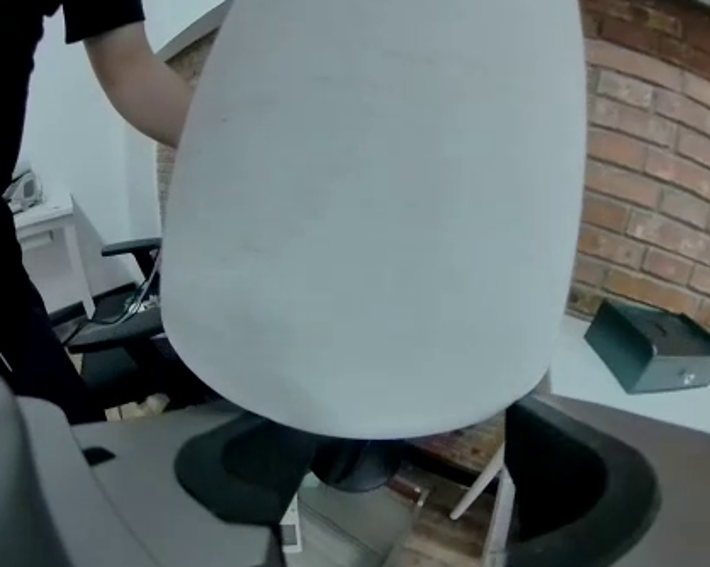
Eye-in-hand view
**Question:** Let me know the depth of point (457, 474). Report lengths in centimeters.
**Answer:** 75.8

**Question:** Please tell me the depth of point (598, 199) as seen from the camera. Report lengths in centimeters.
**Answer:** 32.3

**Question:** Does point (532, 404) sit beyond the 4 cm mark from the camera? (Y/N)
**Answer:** Y

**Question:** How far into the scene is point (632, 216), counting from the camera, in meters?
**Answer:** 0.292

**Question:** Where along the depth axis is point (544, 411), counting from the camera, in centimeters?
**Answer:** 5.5

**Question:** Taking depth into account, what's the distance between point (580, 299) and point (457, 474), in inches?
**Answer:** 29.5

